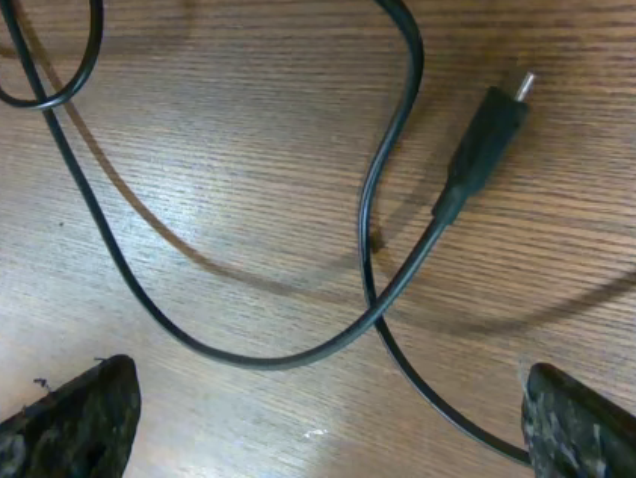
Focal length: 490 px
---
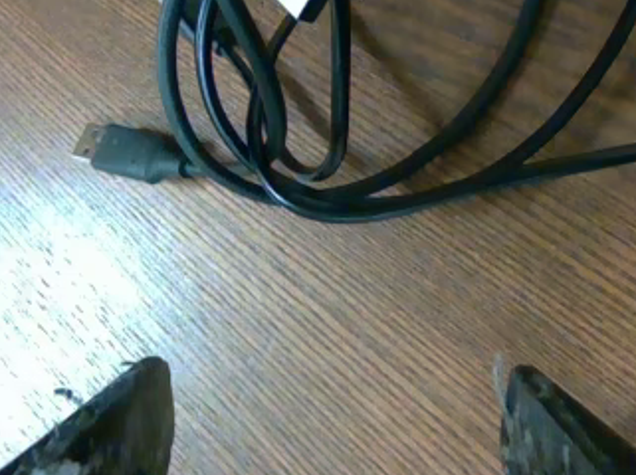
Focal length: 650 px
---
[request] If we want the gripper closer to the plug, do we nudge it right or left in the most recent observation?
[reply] left
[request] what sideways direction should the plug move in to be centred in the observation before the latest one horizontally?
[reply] left
